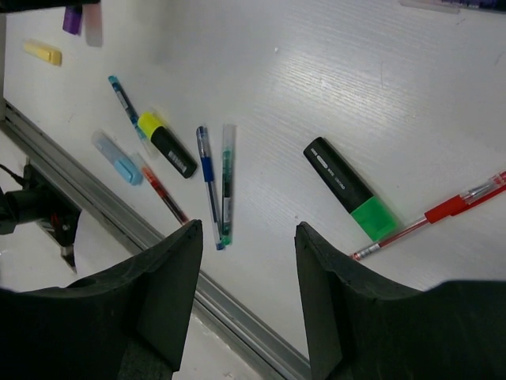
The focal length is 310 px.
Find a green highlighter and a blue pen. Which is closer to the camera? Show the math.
Green highlighter: pixel (368, 210), depth ≈ 26.7 cm
Blue pen: pixel (202, 138), depth ≈ 36.8 cm
Comparison: 26.7 < 36.8
Closer: green highlighter
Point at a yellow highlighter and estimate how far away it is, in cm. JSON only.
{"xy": [41, 51], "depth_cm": 52.6}
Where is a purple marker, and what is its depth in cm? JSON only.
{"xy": [73, 19], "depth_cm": 46.2}
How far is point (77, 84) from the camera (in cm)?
50.0
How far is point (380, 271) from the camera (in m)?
0.282
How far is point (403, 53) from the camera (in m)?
0.248
